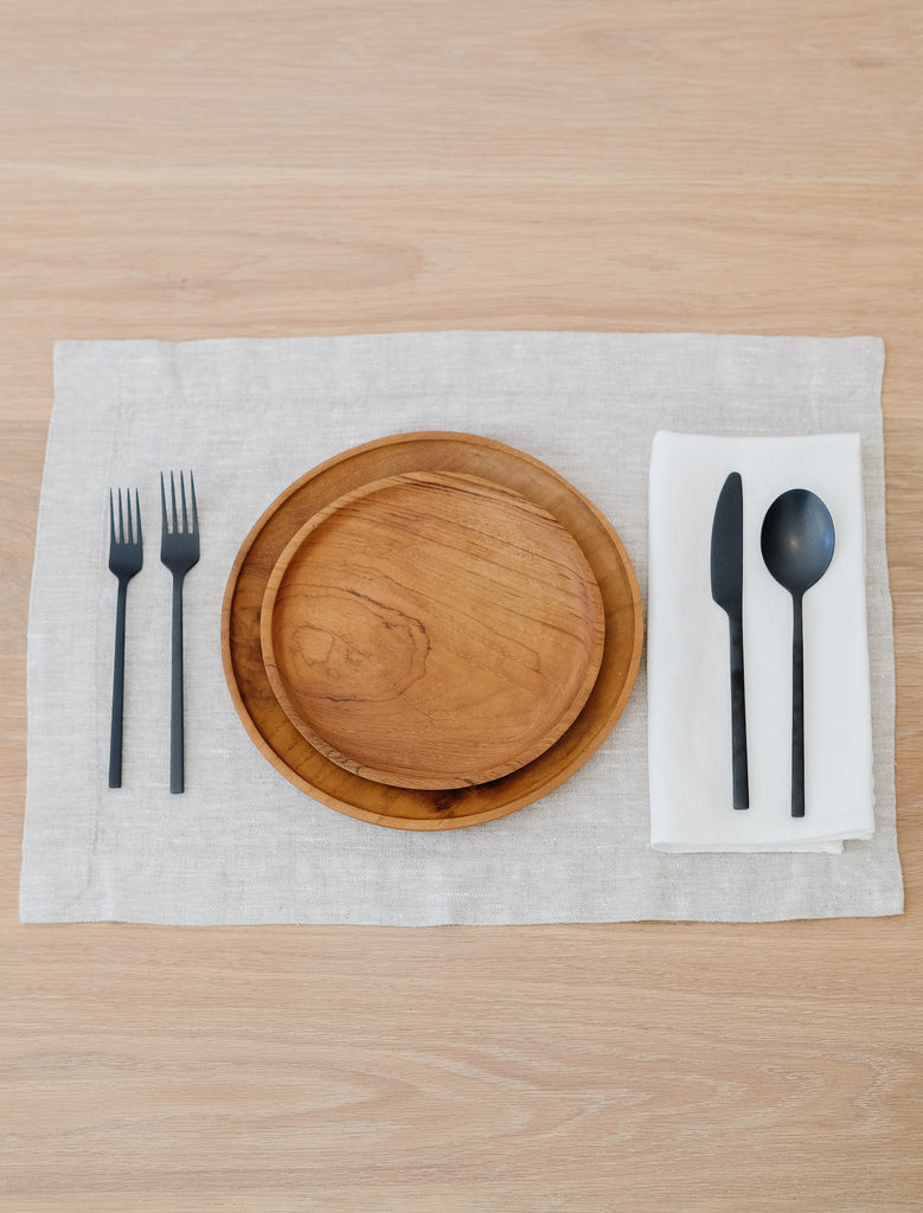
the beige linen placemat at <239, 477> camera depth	80.3 cm.
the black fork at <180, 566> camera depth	78.6 cm.
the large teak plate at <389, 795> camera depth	74.3 cm.
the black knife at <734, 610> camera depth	76.5 cm.
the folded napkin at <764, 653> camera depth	76.9 cm.
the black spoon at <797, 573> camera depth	76.8 cm.
